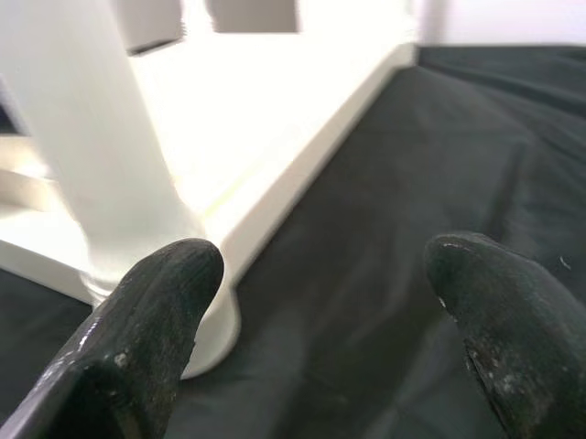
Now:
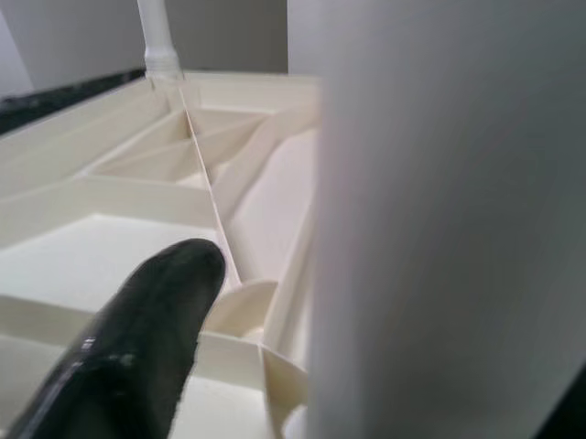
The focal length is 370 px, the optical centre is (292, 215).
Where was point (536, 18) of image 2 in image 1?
out of view
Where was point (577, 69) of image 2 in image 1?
out of view
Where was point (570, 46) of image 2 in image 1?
out of view
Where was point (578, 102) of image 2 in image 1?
out of view
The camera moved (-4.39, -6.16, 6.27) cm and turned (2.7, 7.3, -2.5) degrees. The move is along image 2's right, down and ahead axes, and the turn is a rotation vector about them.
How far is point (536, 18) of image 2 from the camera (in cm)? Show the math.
Match in image 1: out of view, so can't triangulate
Estimated depth: about 6.0 cm
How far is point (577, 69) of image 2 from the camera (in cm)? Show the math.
Match in image 1: out of view, so can't triangulate
Estimated depth: about 5.7 cm
